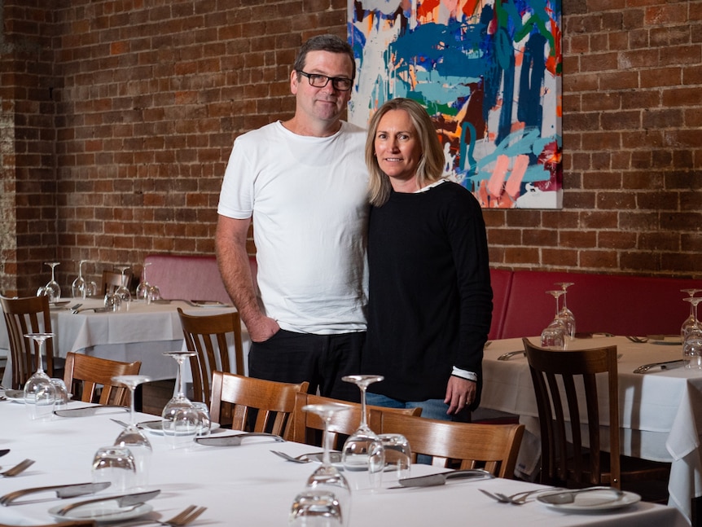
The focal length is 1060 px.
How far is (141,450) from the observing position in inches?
79.1

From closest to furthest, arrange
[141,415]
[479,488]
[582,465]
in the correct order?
[479,488] < [141,415] < [582,465]

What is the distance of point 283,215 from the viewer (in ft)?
10.6

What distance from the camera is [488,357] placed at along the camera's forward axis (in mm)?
3900

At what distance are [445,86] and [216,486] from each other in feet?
14.1

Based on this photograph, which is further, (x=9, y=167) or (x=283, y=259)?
(x=9, y=167)

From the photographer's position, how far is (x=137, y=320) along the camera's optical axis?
17.9 ft

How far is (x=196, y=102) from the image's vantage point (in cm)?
771

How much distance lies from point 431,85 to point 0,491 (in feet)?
14.6

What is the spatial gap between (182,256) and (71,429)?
17.0 ft

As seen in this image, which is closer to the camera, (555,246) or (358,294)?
(358,294)

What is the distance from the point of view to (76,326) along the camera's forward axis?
542cm

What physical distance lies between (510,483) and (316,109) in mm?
1573

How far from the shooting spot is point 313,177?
324 centimetres

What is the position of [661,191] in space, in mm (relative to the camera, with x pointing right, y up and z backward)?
(1499, 346, -5121)

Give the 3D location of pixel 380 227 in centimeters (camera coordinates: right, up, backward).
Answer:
(8, 10, -301)

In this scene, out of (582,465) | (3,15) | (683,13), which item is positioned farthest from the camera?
(3,15)

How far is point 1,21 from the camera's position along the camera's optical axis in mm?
8688

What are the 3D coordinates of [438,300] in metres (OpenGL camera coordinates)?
(0.24, -0.10, -2.88)

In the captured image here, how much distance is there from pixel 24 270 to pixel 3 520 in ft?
24.1

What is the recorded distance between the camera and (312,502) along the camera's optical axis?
151 centimetres

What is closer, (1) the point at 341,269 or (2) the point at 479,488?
(2) the point at 479,488

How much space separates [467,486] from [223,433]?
2.47ft
